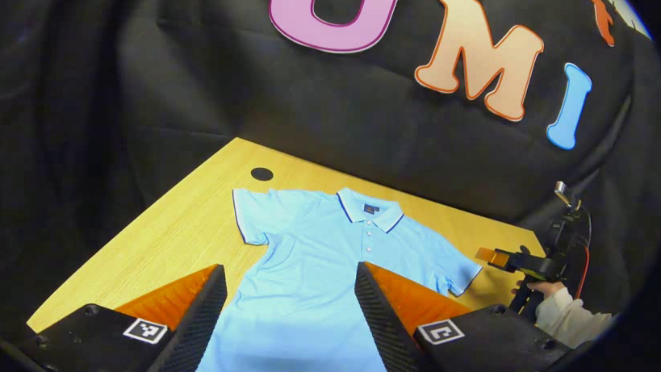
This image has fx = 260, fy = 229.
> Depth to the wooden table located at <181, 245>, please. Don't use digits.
Thirty-four centimetres.
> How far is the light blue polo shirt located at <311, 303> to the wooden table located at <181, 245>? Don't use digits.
Twenty-two centimetres.
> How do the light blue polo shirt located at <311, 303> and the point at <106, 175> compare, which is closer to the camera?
The light blue polo shirt located at <311, 303>.
